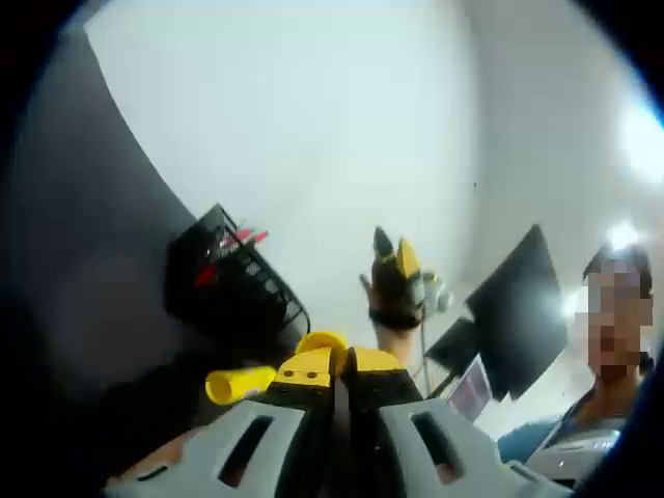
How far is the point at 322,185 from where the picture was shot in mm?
688

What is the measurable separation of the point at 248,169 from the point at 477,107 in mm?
1483

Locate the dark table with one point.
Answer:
(62, 259)

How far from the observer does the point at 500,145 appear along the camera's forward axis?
1.108 m

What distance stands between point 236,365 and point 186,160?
475 millimetres

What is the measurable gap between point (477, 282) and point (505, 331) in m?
1.823

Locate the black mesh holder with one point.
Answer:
[233,291]

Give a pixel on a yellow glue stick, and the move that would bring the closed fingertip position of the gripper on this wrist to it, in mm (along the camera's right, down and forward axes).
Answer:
[322,341], offset (-5, 1, -10)

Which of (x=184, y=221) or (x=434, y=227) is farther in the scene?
(x=434, y=227)

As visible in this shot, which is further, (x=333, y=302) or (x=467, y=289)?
(x=467, y=289)

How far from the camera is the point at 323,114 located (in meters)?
0.561

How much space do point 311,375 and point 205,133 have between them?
0.555m

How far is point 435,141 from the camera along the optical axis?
0.918 m

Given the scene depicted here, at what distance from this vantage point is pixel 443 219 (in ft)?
4.329

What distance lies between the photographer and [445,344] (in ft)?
3.678

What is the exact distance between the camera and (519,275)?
0.477m

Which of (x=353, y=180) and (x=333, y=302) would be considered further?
(x=333, y=302)

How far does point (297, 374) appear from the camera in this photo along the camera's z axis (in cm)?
8.2

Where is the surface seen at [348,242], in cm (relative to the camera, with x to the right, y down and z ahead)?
(4.7, -2.8, 89.0)

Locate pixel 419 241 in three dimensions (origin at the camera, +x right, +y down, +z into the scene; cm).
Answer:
(49.8, -4.8, 125.1)

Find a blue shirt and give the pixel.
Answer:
(527, 441)
